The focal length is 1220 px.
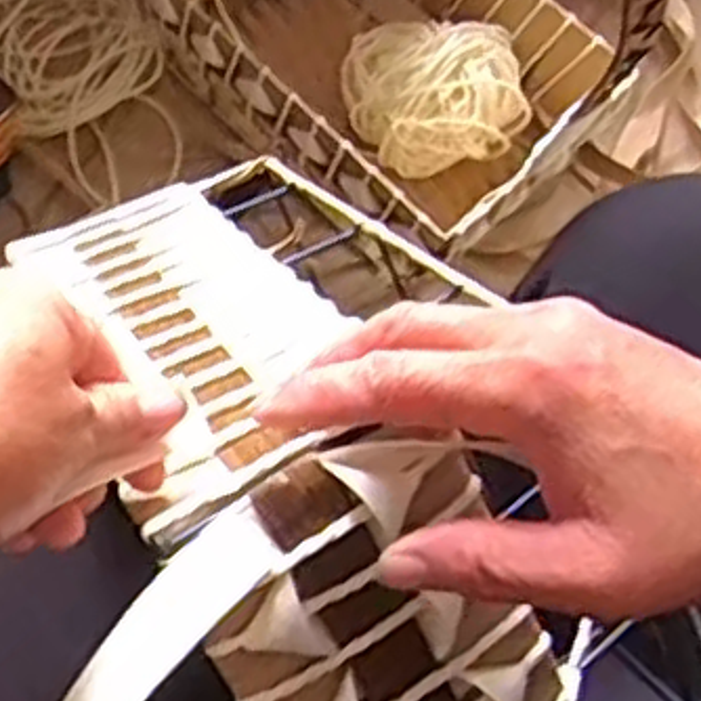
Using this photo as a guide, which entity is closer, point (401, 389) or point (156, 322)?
point (401, 389)

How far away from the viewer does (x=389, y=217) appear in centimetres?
92.0

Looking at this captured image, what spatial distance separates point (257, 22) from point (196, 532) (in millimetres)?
818

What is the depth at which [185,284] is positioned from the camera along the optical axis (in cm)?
53.0

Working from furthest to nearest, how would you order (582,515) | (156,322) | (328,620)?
(156,322)
(328,620)
(582,515)

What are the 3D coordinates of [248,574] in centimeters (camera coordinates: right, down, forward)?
(-3.2, 6.6, 38.0)

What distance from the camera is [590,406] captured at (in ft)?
1.078

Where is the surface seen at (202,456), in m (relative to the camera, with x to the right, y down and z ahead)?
(-0.049, 0.034, 0.405)

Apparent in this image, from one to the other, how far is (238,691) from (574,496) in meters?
0.132

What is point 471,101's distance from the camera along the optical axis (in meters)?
0.973

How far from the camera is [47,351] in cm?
31.5

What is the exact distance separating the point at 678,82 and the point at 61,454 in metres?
0.947

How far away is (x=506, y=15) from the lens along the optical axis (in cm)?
102.7

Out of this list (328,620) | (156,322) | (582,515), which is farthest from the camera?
(156,322)

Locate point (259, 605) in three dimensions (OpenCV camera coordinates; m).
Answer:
(-0.029, 0.077, 0.387)

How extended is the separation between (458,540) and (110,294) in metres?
0.258

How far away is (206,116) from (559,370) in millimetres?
779

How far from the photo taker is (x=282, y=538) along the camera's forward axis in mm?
387

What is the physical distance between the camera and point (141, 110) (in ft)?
3.465

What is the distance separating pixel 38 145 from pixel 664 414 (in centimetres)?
77.1

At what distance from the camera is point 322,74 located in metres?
1.100

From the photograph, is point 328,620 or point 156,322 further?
point 156,322
